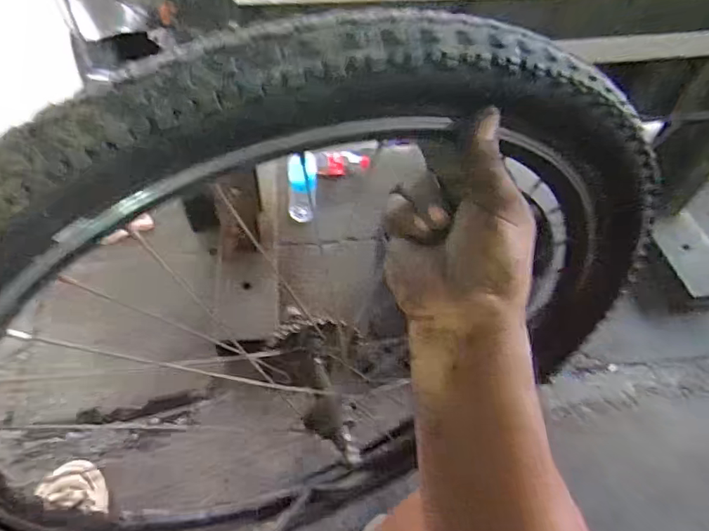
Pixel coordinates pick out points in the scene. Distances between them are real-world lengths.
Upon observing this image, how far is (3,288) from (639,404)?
1.073m

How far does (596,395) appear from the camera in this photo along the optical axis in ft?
3.390

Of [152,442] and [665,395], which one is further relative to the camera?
[665,395]

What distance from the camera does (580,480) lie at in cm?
102.1

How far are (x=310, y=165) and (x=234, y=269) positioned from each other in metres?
0.299

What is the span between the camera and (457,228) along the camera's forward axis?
300 mm

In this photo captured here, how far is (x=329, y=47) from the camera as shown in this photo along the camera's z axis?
0.742ft

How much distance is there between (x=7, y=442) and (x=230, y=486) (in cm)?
42.1

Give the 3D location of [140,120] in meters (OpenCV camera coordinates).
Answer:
(-0.091, -0.062, 0.209)

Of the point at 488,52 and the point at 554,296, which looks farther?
the point at 554,296

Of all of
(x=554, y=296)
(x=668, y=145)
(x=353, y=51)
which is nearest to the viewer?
(x=353, y=51)

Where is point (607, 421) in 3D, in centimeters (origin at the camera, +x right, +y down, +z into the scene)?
(49.0, 30.3, 101.5)

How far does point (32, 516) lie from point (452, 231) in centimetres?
43.3

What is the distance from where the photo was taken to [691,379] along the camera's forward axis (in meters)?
1.049

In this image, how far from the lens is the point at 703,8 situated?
99.7 centimetres

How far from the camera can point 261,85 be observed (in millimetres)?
218

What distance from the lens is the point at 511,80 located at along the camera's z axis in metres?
0.272

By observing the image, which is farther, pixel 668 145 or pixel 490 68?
pixel 668 145

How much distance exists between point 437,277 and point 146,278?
88.4 centimetres

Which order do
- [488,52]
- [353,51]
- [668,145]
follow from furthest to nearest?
1. [668,145]
2. [488,52]
3. [353,51]

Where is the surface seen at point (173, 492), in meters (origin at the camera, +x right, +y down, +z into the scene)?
(-0.314, 0.390, 0.873)

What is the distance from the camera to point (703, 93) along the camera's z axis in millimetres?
898

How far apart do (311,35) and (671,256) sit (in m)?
1.228
